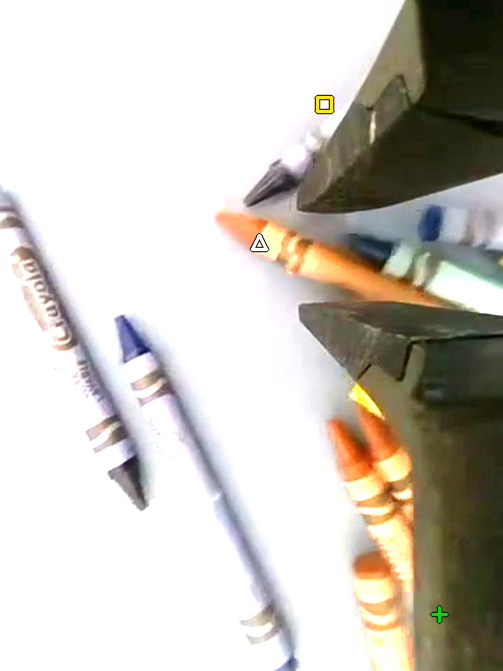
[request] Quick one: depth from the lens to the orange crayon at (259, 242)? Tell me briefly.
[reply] Roughly 108 mm.
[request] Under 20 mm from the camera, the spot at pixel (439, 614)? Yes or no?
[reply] No
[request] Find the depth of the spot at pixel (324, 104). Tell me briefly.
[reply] About 111 mm.
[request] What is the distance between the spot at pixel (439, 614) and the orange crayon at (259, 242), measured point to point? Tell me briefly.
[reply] ~85 mm
